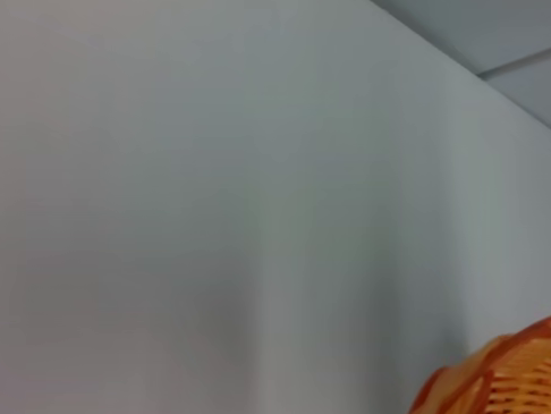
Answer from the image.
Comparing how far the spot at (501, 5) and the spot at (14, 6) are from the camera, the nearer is the spot at (14, 6).
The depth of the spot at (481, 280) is 47.9 centimetres.
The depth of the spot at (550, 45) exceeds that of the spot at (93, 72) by 20.2 centimetres.
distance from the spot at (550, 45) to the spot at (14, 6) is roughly 37.4 centimetres
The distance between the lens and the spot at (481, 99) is 51.9 centimetres.
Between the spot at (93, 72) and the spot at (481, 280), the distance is 30.1 centimetres.
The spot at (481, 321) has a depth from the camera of 47.1 centimetres.
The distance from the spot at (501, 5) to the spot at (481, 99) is 7.7 centimetres.
